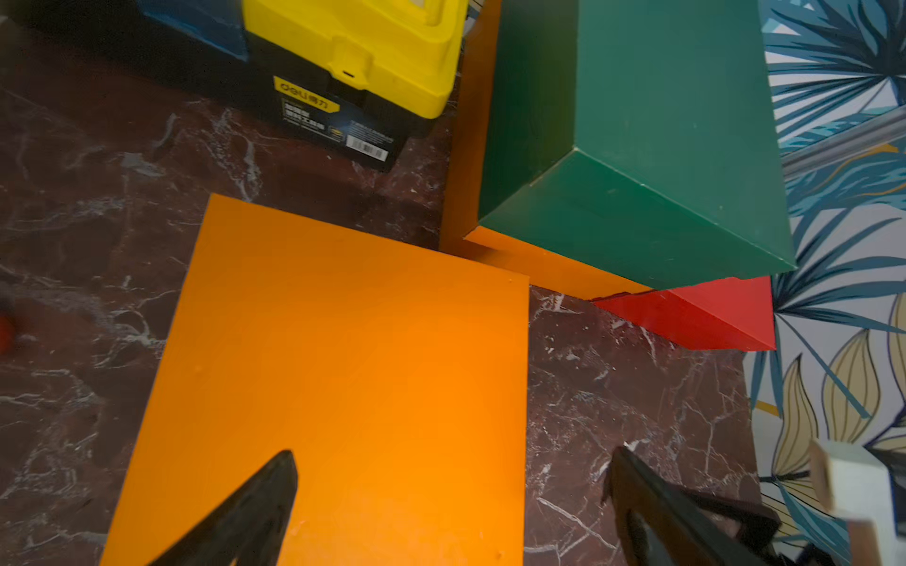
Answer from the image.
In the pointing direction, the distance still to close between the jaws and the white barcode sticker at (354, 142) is 0.293 meters.
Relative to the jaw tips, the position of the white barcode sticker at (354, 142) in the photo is higher.
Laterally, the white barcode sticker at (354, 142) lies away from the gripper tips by 0.101 meters to the left.
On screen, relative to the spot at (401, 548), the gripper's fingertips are higher.
